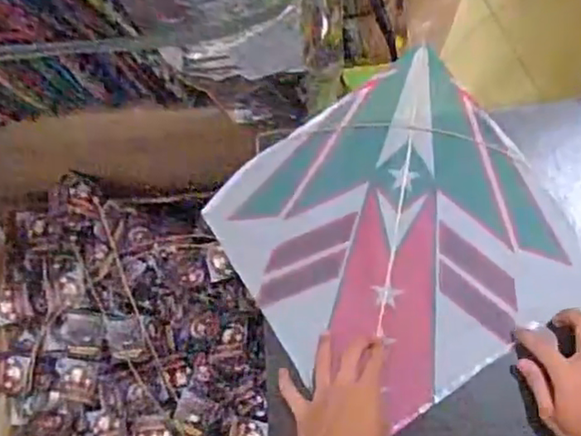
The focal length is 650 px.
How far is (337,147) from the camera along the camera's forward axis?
2.480 ft

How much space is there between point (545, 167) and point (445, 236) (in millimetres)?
131

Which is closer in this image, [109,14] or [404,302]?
[109,14]

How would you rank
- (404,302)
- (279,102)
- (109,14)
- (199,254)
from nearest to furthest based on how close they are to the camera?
(109,14), (404,302), (279,102), (199,254)

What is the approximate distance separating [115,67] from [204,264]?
1.263 feet

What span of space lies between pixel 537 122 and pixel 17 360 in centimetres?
87.6

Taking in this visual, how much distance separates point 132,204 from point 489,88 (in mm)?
889

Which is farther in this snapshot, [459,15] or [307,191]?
[459,15]

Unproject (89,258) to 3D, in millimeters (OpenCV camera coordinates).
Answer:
(-314, 69, 1116)

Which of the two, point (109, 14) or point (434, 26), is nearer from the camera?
point (109, 14)

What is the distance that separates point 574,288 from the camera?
0.645 m

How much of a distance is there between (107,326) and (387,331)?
0.564 metres

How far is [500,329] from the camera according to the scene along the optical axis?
0.660 metres

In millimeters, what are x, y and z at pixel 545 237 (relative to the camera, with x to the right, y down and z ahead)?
(270, 19, 662)

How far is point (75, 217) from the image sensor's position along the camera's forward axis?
3.694 ft

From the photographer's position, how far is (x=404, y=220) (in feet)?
2.346

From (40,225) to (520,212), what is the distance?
786mm

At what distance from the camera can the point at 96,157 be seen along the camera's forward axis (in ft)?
3.624

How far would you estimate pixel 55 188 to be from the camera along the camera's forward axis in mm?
1127

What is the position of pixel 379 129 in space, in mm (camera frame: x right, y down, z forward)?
(101, -97, 739)

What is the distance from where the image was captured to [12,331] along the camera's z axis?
113.3 centimetres

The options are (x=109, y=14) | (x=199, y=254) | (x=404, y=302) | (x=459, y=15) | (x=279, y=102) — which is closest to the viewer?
(x=109, y=14)

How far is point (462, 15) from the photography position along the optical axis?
4.920 feet
